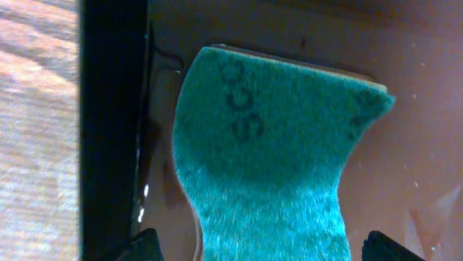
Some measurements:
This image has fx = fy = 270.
Question: Tell me how much farther the gripper must advance to line up with the green sponge. Report lengths in millimeters. Number only.
Answer: 13

Question: In the tool frame, what's the up-or-down component of the offset to the green sponge from the tool axis, in millimeters? Number only. Count down as positive.
Answer: -43

Question: How far is the green sponge displaced sideways from the gripper fingers, in millimeters? Number only. Use signs: + is right.
Answer: 5

